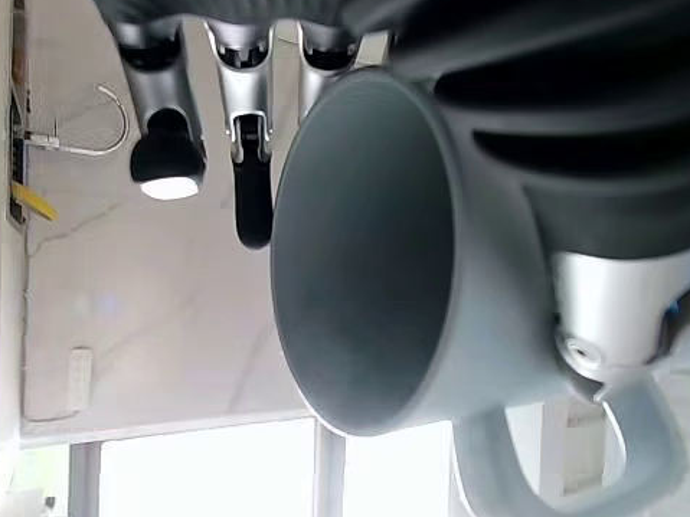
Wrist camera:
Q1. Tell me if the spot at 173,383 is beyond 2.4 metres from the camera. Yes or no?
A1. no

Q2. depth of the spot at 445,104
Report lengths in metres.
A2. 0.066 metres

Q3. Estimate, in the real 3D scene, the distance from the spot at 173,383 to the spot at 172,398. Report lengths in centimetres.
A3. 5.0 centimetres

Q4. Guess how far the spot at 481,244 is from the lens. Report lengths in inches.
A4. 3.0 inches

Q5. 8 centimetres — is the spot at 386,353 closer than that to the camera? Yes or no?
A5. no

